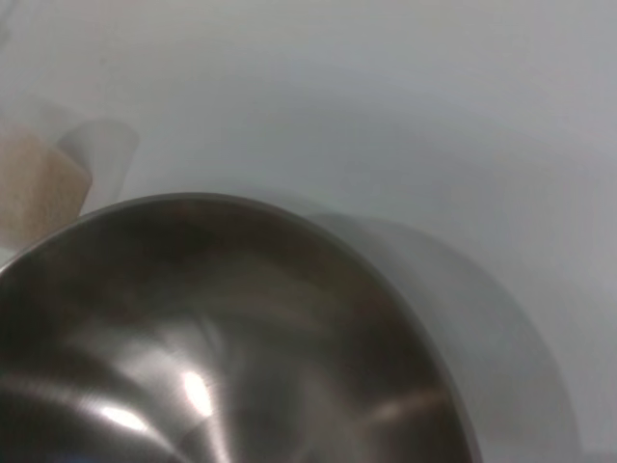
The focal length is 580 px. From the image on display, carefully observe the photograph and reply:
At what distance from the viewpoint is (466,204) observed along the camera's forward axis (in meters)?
0.290

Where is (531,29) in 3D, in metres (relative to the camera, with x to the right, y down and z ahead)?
(0.114, -0.107, 0.310)

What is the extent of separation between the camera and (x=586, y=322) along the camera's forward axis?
26.2 centimetres

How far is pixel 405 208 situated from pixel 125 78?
0.641 feet

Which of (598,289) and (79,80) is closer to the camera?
(598,289)

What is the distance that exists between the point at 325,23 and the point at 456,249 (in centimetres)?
15.5

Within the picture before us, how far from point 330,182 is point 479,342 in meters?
0.111

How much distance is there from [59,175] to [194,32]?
0.121 meters

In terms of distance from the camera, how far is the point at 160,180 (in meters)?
0.336

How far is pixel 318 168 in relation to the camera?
12.39 inches

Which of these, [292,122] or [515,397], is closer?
[515,397]

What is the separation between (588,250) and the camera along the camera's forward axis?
27.1 centimetres

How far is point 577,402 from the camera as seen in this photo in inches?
9.95

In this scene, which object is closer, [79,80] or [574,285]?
[574,285]

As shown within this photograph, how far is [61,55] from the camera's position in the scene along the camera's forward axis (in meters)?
0.383

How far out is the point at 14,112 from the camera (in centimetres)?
37.8

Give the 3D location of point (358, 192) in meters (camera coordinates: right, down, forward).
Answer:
(0.023, -0.021, 0.305)

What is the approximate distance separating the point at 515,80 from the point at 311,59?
0.112 meters

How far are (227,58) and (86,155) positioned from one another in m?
0.103

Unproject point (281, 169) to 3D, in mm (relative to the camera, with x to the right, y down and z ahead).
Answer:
(-19, -35, 320)

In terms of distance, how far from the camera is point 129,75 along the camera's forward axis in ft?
1.196
